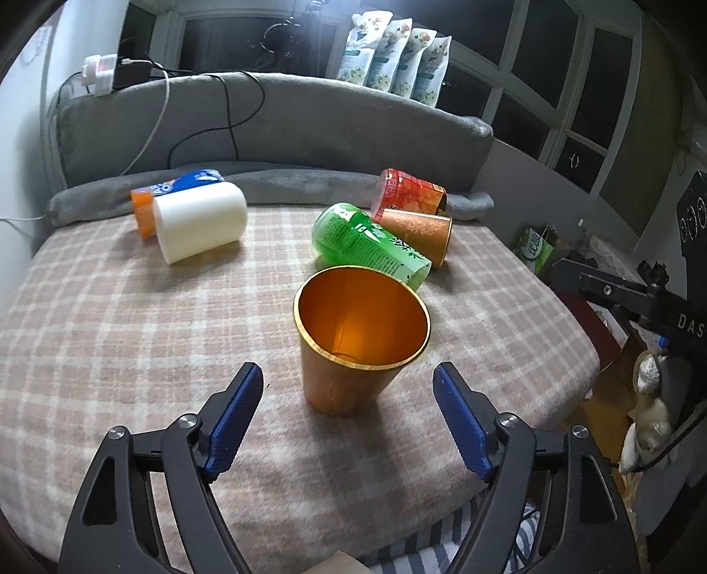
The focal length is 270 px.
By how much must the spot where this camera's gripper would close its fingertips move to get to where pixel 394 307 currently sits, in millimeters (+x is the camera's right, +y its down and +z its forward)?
(28, -26, 34)

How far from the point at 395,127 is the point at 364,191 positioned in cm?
13.0

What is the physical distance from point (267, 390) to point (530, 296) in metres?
0.377

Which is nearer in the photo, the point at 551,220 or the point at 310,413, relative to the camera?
the point at 310,413

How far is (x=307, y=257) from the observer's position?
0.303 metres

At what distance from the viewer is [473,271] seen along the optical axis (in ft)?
1.189

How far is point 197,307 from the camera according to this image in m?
0.217

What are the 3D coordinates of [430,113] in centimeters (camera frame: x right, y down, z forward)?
(14.3, -31.5, 38.4)

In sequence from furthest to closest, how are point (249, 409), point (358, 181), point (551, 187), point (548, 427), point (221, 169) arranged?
point (551, 187) > point (358, 181) > point (221, 169) > point (548, 427) > point (249, 409)

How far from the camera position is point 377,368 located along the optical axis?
0.114 metres

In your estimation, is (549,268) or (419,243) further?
(549,268)

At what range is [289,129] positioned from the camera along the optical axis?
0.350 metres

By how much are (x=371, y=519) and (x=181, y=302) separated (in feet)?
0.753

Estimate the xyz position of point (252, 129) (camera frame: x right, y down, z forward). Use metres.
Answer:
(-0.141, -0.242, 0.331)

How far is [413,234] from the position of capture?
30.3 cm

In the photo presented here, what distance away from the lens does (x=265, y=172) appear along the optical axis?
13.94 inches

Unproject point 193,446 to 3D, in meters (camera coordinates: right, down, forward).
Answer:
(-0.047, 0.046, 0.063)

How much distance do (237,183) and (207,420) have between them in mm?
349

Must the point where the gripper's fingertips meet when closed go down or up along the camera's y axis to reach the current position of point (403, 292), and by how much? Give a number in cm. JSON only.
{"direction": "up", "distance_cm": 3.5}

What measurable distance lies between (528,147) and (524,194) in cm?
127.5

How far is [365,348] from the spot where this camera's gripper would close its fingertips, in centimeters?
6.5

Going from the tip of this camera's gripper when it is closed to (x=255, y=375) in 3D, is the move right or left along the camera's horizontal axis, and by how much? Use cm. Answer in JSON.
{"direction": "left", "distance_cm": 3.8}

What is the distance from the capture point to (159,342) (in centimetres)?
17.8

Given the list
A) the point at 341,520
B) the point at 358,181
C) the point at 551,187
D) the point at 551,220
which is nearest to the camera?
the point at 341,520

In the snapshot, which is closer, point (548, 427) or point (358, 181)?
point (548, 427)

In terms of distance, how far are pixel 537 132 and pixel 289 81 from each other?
1818 mm

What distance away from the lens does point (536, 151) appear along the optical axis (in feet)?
4.459
